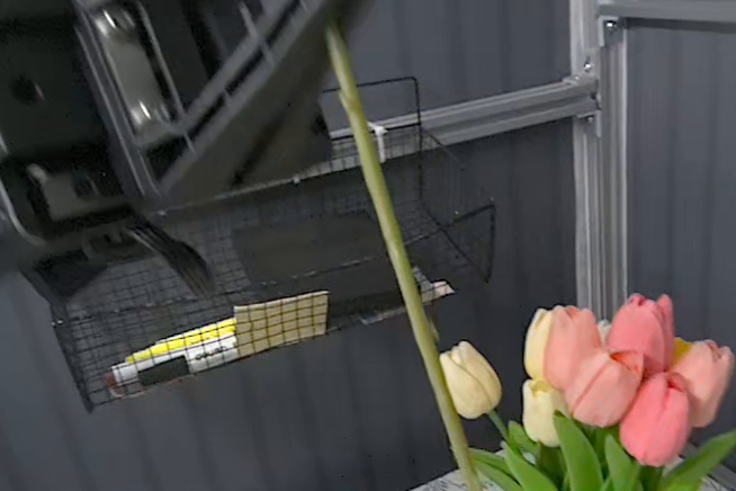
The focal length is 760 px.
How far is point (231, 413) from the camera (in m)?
0.785
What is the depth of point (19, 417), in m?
0.690
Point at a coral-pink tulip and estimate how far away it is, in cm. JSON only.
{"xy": [656, 421], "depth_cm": 37.9}
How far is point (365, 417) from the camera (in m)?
0.859
